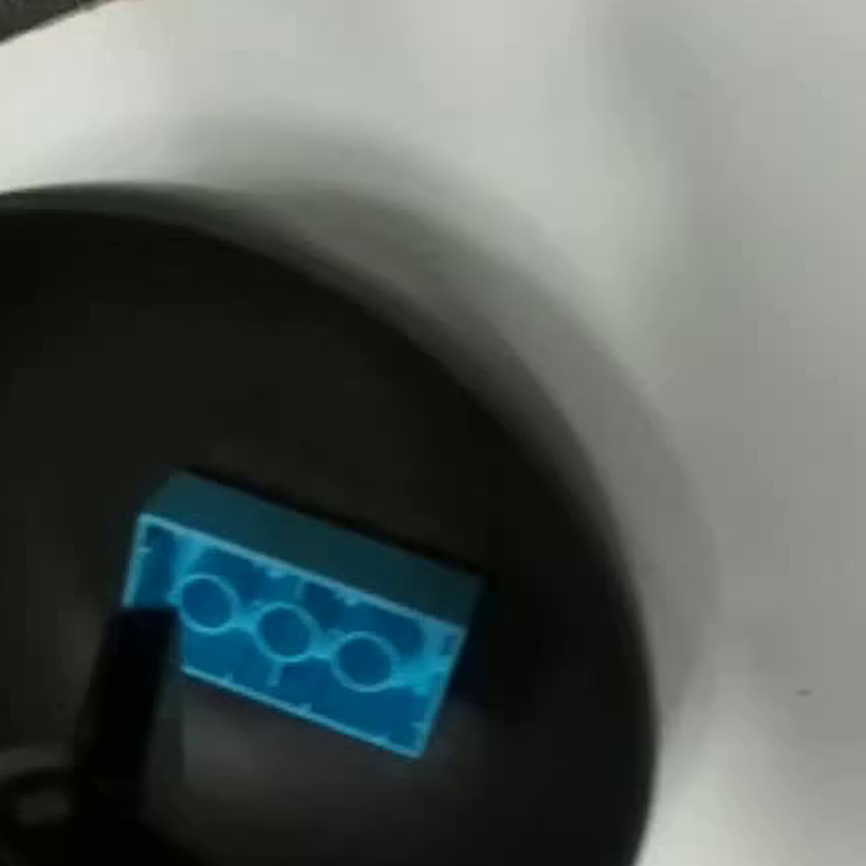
* **max dimension of the blue block:** 6.3 centimetres
